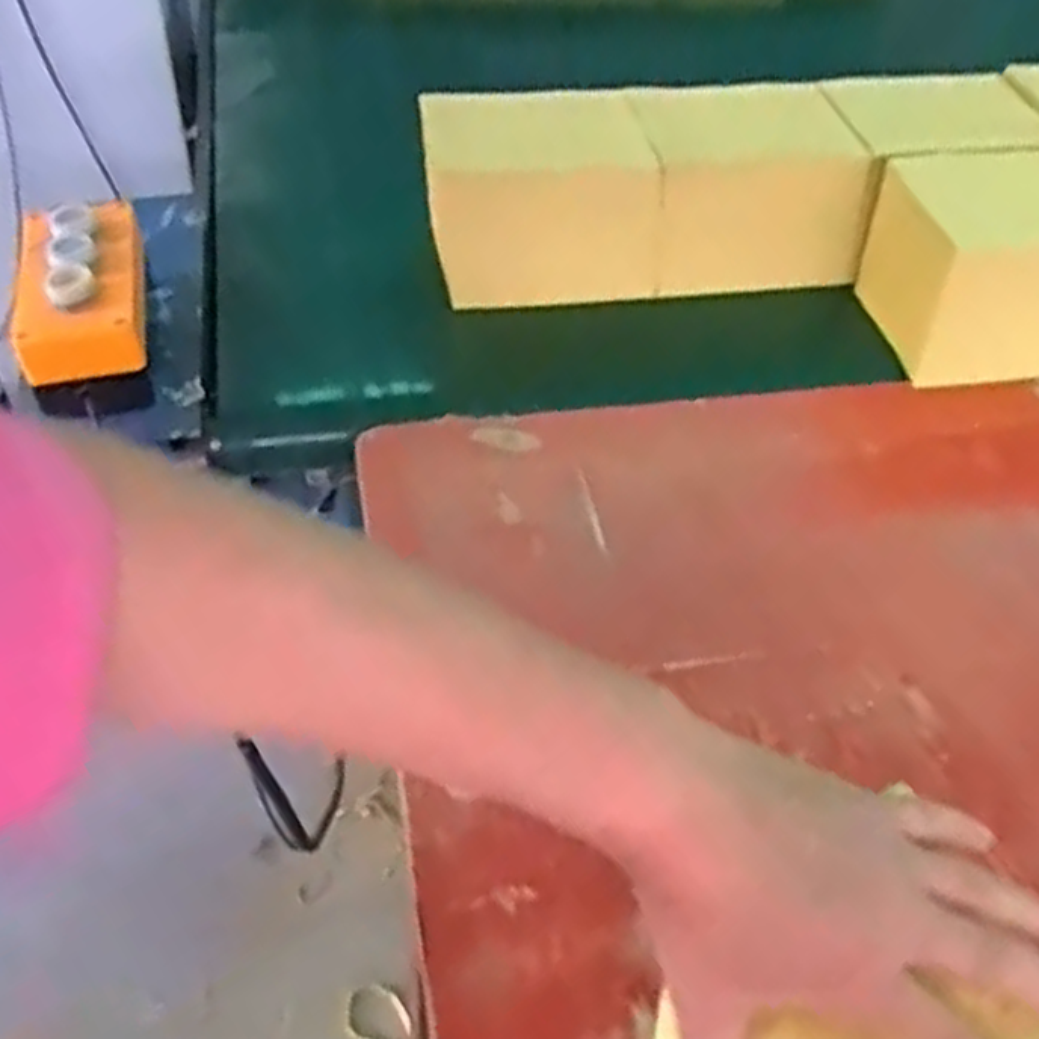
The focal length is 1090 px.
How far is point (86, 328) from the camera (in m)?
0.683
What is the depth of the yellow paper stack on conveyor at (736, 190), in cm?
87.6
